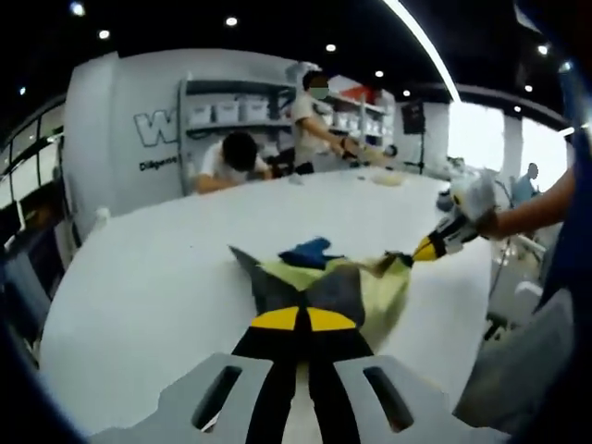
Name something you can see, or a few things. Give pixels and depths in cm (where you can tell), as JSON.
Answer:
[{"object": "garment", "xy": [375, 287]}, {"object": "table", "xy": [158, 278], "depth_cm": 16.9}, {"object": "person", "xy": [231, 158]}]

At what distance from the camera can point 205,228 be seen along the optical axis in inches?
10.26

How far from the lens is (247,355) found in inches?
2.47

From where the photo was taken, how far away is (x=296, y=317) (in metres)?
0.099

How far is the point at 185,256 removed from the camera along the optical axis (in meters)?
0.205

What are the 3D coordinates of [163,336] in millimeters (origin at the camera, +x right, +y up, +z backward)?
(-119, -98, -117)

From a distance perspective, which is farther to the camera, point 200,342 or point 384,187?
point 384,187

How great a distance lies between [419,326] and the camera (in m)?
0.148

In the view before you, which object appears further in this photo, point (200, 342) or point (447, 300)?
point (447, 300)

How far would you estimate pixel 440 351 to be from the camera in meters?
0.120

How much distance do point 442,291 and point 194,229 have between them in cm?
34.6

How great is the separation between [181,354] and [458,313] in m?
0.284

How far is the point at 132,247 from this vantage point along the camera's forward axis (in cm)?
19.8

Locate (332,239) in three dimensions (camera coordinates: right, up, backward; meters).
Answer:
(0.043, -0.022, -0.269)

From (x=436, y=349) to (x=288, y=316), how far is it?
0.151m

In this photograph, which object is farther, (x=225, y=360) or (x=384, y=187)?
(x=384, y=187)

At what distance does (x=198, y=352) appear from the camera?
11.3 centimetres

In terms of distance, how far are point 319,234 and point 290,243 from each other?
0.047m
